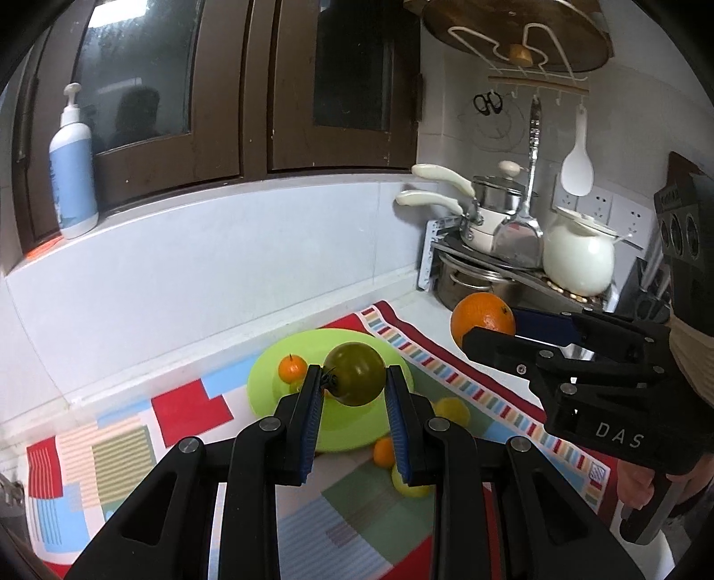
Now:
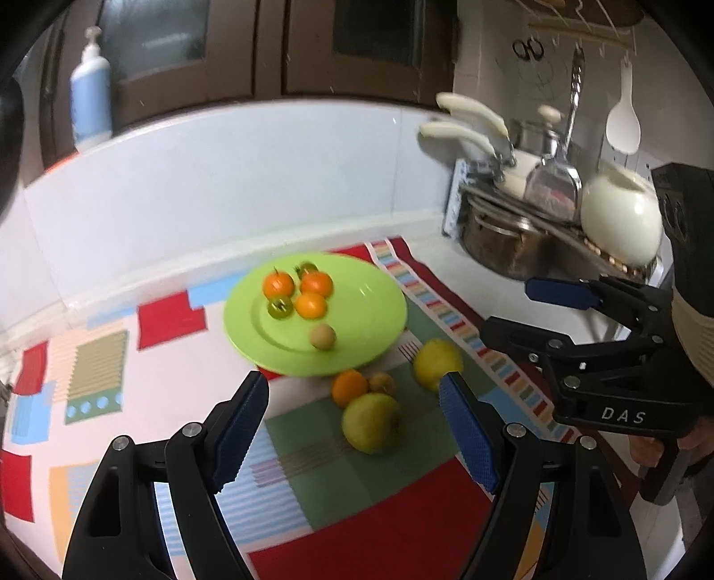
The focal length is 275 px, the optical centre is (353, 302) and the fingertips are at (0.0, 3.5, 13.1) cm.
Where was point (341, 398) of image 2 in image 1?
[384, 459]
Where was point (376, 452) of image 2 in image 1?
[427, 494]
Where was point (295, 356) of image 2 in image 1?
[328, 432]
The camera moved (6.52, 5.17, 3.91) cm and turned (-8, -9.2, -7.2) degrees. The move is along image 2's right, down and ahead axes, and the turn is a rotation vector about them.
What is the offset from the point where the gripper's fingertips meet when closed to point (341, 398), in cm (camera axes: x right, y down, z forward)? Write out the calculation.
Match in image 1: (384, 459)
Lens distortion: significant, but it mostly cancels in the depth
With the camera's turn undone = (384, 459) rotated by (8, 9.2, 7.2) degrees = (409, 420)
Disparity in x = 409 - 341 = 68 px
Pixels from centre = 409 - 353 = 56 px
Depth = (focal length * move right - pixels from centre * move ahead) / disparity = (275 * 6.52 - 56 * 3.91) / 68 = (1793 - 218.96) / 68 = 1574.04 / 68 = 23.1 cm
Right of the camera ≈ -1.1 cm
Down from the camera ≈ 8.4 cm
From the fingertips = (right, down, depth) - fingertips = (-1.1, 8.4, 23.1) - (0.0, 3.5, 13.1) = (-1.1, 4.9, 10.0) cm
Between the fingers? no
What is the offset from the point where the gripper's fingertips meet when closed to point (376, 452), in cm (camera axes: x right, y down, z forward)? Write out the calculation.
Match in image 1: (427, 494)
Lens distortion: too large to triangulate
Estimated depth ≈ 18.6 cm
Right of the camera ≈ 1.7 cm
Down from the camera ≈ 11.4 cm
From the fingertips = (right, down, depth) - fingertips = (1.7, 11.4, 18.6) - (0.0, 3.5, 13.1) = (1.7, 7.9, 5.5) cm
Between the fingers? no
